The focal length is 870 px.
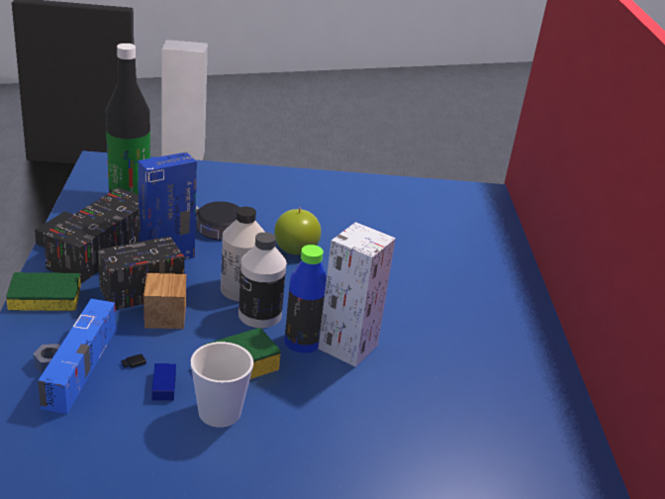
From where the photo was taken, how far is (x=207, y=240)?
151.7cm

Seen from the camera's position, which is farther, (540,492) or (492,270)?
(492,270)

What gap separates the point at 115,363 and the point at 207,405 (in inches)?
7.25

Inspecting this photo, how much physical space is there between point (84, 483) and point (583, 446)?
64.8 centimetres

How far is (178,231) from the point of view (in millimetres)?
1418

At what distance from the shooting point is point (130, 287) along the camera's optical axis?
4.299ft

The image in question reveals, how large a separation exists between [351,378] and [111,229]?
0.467m

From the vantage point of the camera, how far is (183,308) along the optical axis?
1279 mm

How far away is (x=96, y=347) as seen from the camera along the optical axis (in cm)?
120.0

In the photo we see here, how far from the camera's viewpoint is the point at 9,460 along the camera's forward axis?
1.045 meters

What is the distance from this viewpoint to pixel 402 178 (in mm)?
1791

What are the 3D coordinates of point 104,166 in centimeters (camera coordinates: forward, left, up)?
(170.7, 45.1, 16.4)

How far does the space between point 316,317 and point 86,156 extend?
73.2cm

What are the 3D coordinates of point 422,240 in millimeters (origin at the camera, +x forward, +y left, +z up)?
(1592, -162, 17)

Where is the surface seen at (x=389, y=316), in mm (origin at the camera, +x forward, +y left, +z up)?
(1382, -89, -105)

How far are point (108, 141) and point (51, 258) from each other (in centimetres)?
24.8

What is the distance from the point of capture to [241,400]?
3.689ft

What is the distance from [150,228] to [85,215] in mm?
120

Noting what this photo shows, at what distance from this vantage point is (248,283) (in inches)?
50.59
